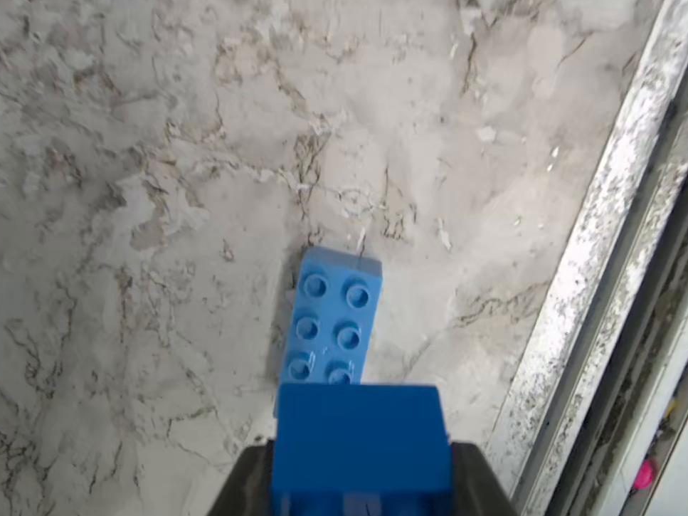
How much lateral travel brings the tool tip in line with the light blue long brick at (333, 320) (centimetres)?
left by 0.6 centimetres
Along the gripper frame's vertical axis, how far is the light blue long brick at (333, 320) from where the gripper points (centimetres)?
down by 3.6 centimetres
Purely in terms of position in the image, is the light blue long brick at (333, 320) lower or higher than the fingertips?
higher
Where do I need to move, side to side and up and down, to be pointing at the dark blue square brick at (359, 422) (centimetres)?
right by 0.2 centimetres, up by 1.7 centimetres
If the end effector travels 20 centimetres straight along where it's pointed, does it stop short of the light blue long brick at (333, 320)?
no
